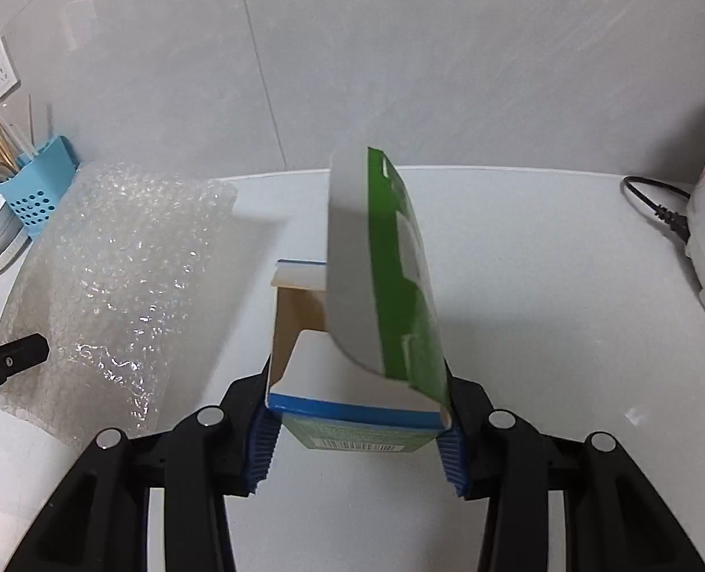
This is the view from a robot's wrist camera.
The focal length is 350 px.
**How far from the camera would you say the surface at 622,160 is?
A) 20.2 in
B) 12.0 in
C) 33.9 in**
B

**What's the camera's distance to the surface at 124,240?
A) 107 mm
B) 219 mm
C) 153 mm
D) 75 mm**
B

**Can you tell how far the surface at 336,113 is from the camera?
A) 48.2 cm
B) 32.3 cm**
B

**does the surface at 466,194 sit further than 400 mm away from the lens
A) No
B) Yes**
A

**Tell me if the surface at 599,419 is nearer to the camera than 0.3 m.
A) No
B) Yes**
B

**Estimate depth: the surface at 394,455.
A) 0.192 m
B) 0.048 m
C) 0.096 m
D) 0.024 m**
A

